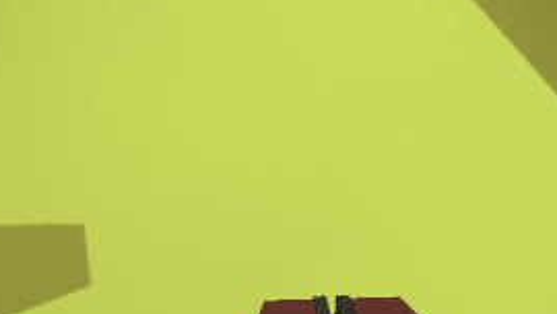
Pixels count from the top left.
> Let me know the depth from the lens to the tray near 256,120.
roughly 10.6cm
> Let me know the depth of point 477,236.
roughly 11.9cm
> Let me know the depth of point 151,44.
roughly 9.9cm
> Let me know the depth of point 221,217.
roughly 11.4cm
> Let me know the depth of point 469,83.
roughly 10.6cm
